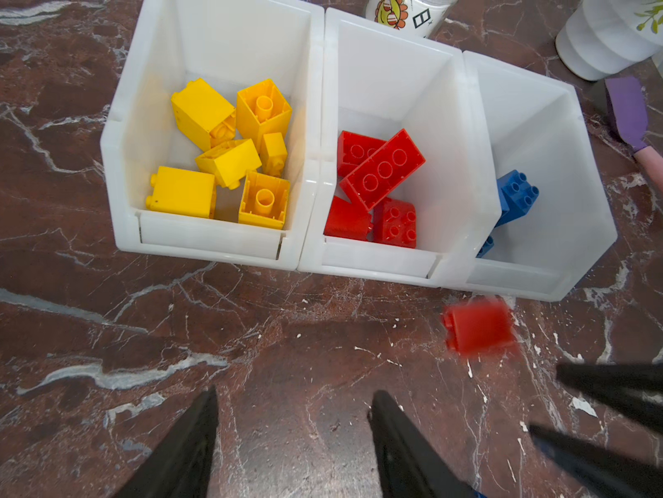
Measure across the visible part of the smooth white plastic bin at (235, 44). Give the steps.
Real size ≈ 12.1 cm
Opposite edges: (104, 128), (319, 135)
Size in pixels = √((319 − 104)² + (135 − 128)²) = 215 px
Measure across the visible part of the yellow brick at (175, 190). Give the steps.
Real size ≈ 4.2 cm
Opposite edges: (153, 187), (216, 197)
Size in pixels = √((216 − 153)² + (197 − 187)²) = 64 px
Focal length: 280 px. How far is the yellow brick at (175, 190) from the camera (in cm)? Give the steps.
Distance from the camera = focal length × real size ÷ size in pixels = 280 × 4.2 ÷ 64 = 18.4 cm
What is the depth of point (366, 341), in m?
0.230
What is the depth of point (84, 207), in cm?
20.9
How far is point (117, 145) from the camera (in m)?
0.149
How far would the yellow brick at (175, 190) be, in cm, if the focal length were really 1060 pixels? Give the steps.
Distance from the camera = focal length × real size ÷ size in pixels = 1060 × 4.2 ÷ 64 = 69.6 cm
